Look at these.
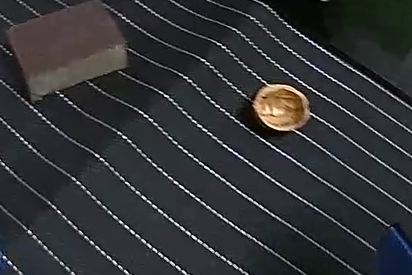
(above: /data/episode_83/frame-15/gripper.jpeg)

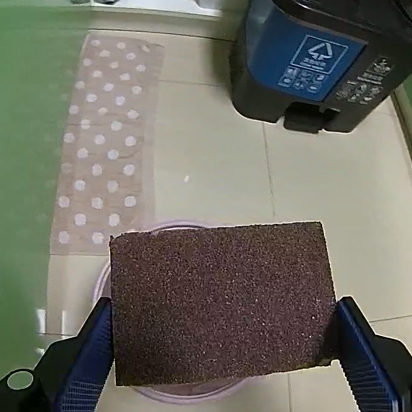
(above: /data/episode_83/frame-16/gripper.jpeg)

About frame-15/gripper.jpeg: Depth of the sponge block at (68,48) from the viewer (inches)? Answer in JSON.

{"value_in": 11.5}

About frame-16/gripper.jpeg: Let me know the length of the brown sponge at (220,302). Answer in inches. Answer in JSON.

{"value_in": 2.7}

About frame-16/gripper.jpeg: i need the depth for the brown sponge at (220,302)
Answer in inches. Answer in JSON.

{"value_in": 4.3}

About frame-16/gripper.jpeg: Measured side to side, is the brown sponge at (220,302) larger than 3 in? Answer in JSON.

{"value": false}

